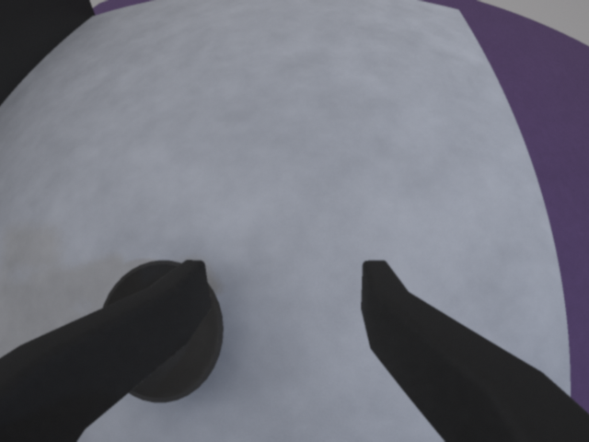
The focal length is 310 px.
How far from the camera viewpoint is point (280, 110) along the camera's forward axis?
11.86 inches

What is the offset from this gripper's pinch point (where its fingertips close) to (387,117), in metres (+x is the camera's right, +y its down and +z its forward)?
(0.098, -0.132, 0.171)

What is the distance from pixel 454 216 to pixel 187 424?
254 mm

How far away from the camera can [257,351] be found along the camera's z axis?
18.8 cm

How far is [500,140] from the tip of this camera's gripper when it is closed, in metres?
0.294

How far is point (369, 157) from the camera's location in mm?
264

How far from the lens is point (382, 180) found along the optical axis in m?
0.250

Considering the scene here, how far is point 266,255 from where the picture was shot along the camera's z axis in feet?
0.729

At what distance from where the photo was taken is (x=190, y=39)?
1.353 feet

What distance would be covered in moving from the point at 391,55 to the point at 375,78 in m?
0.069

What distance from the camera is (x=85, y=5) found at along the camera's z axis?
0.559 meters

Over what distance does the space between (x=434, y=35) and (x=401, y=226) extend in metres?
0.373

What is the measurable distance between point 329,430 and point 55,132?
468 millimetres

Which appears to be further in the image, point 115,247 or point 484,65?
point 484,65

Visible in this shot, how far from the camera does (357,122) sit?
0.287 metres

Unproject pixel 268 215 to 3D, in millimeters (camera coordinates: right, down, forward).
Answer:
(-20, -5, 239)

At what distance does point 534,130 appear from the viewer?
5.134ft

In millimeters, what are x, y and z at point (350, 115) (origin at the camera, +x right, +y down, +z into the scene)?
(55, -106, 293)

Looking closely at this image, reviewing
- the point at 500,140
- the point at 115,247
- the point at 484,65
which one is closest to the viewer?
the point at 115,247

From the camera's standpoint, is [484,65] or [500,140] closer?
[500,140]

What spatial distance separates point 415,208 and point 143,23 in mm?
622

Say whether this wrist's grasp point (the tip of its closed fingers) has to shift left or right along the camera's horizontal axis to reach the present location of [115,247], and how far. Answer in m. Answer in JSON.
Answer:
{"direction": "left", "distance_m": 0.149}

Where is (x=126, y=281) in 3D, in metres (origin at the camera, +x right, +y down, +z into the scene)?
(-0.119, 0.041, 0.191)

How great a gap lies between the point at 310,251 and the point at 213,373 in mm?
110

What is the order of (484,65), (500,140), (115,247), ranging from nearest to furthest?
(115,247)
(500,140)
(484,65)
